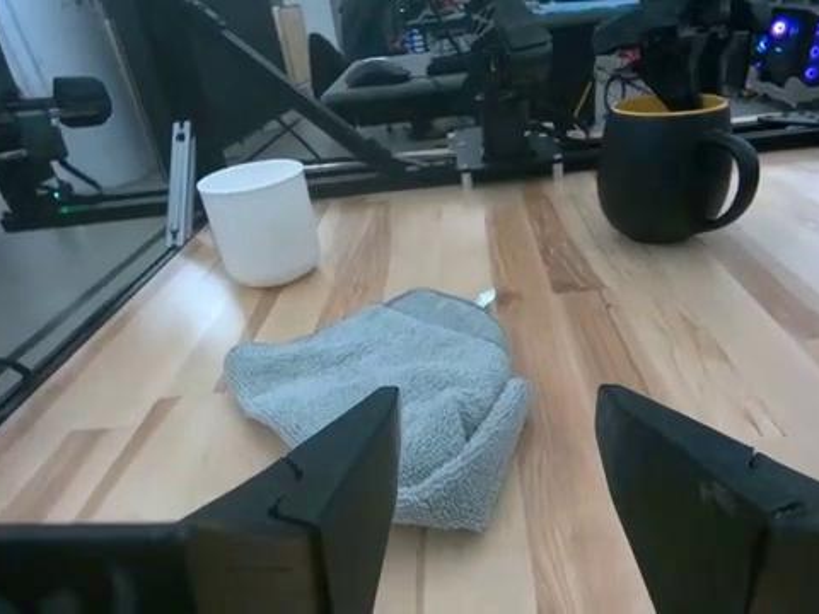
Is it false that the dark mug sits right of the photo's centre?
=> No
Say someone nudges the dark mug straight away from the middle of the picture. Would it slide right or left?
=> Right
